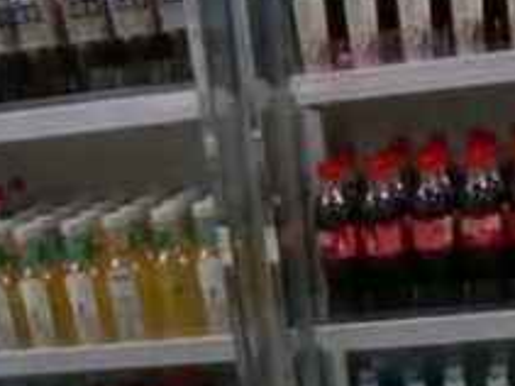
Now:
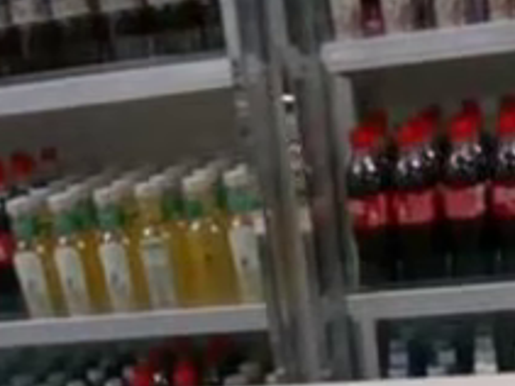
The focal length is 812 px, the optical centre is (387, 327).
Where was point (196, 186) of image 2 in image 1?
[164, 217]
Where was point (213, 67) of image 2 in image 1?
[181, 98]
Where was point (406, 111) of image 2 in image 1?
[374, 143]
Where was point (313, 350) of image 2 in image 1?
[282, 382]
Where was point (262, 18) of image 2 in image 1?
[231, 51]
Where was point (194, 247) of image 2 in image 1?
[162, 278]
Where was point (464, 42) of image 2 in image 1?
[432, 76]
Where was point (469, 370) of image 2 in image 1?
out of view
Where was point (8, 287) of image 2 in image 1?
out of view
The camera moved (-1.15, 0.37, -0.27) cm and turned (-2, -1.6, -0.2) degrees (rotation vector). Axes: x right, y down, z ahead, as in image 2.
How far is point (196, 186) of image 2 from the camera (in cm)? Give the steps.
Match in image 1: (164, 217)
Lens distortion: small
Without the rotation = (164, 217) rotated by (2, 1.6, 0.2) degrees = (188, 188)
Parallax in x = 188 - 196 = -8 px, too small to triangulate
Estimated depth ≈ 121.7 cm
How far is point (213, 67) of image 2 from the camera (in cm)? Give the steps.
Match in image 1: (181, 98)
Lens distortion: small
Without the rotation = (181, 98) rotated by (2, 1.6, 0.2) degrees = (204, 68)
Parallax in x = 204 - 213 = -9 px, too small to triangulate
Estimated depth ≈ 113.2 cm
